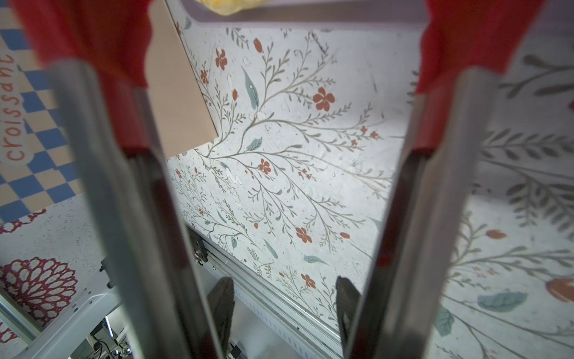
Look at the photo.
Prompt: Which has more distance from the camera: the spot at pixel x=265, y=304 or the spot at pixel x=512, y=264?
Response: spot at pixel x=265, y=304

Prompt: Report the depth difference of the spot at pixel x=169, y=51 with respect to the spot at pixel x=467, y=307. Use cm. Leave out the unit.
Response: 6.8

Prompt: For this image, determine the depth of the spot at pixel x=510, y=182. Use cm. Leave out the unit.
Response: 8.8

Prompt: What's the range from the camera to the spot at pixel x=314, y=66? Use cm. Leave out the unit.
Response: 12.3

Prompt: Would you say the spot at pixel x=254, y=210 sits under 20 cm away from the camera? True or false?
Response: false

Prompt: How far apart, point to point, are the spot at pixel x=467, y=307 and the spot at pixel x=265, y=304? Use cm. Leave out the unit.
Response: 30.0

